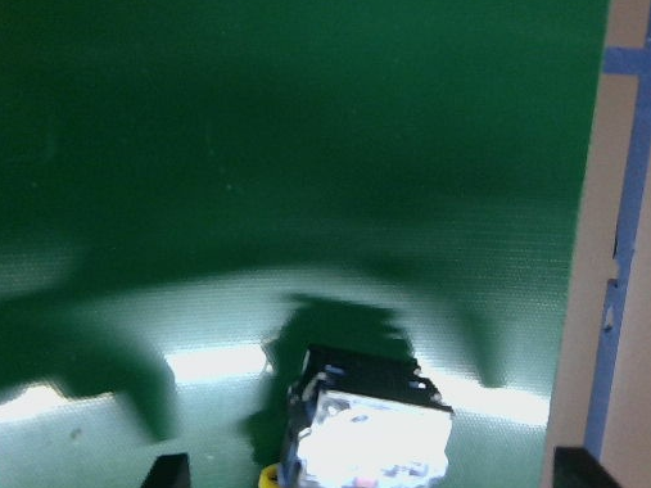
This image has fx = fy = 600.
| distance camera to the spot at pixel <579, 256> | 9.7 inches |
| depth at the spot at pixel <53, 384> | 5.7 inches |
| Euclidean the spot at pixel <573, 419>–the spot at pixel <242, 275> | 7.5 inches |
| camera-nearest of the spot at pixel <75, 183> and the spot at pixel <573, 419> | the spot at pixel <75, 183> |
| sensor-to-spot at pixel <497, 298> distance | 6.3 inches |
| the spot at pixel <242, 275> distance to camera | 5.8 inches |
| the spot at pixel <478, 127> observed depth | 5.8 inches |
